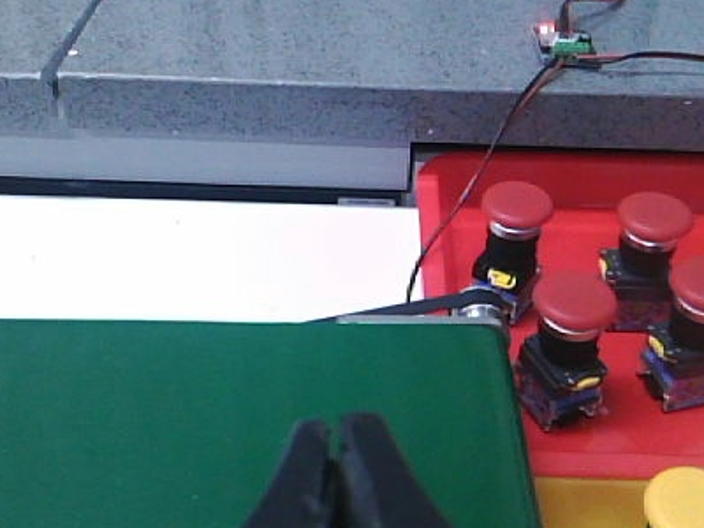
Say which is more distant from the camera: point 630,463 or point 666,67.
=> Of point 630,463 and point 666,67, the one sitting further away is point 666,67.
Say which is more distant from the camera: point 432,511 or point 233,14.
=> Of point 432,511 and point 233,14, the one sitting further away is point 233,14.
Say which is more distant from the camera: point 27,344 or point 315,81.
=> Of point 27,344 and point 315,81, the one sitting further away is point 315,81.
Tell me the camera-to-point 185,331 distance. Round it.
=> From the viewpoint of this photo, point 185,331 is 39 centimetres away.
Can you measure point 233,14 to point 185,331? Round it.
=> In the real scene, point 233,14 and point 185,331 are separated by 29 centimetres, point to point.
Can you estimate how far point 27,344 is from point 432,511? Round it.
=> The distance of point 432,511 from point 27,344 is about 33 centimetres.
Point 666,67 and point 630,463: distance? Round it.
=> The distance from point 666,67 to point 630,463 is 27 centimetres.
